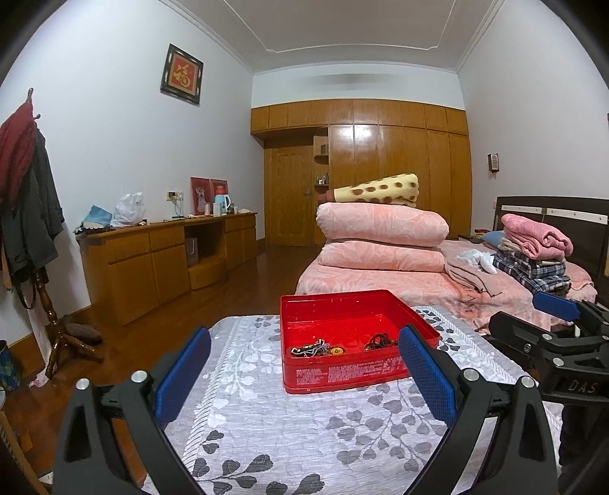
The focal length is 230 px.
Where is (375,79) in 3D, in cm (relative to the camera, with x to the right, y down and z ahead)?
(115.5, -294.3, 285.7)

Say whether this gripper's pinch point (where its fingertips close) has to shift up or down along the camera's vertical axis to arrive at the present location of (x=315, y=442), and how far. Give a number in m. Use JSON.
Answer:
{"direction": "down", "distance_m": 0.179}

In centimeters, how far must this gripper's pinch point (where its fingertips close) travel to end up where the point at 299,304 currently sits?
38.2

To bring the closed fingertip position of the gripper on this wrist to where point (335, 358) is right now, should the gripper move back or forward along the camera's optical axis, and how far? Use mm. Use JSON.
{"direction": "forward", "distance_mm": 158}

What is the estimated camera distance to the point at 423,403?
0.835ft

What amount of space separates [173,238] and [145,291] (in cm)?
46.9

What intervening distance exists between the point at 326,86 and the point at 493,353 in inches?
160.59

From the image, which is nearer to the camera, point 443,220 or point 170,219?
point 443,220

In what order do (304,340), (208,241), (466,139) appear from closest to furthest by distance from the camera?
(304,340) → (208,241) → (466,139)

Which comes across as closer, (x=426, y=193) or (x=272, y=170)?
(x=426, y=193)

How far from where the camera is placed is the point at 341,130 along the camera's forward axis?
3165mm

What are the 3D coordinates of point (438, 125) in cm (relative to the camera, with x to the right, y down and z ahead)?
(208.8, -209.7, 277.9)

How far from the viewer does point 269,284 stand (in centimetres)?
219.1

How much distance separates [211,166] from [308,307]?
2771 millimetres

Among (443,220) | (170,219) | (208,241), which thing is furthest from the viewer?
(208,241)

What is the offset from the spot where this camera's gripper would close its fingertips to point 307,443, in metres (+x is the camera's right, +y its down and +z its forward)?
(0.004, 0.179, 0.079)

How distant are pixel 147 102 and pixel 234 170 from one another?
1.787m

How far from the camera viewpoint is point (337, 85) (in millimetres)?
3020

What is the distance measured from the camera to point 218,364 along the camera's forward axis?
1.153 ft

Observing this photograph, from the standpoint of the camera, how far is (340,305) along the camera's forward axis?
520 mm

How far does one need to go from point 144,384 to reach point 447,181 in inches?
151.74

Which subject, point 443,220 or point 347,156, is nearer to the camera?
point 443,220

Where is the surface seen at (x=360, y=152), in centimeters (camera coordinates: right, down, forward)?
(83.5, -160.0, 317.6)

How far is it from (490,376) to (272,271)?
242.6 centimetres

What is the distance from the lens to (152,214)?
1.830 m

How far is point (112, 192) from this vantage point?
1356mm

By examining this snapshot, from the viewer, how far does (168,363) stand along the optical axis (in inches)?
2.89
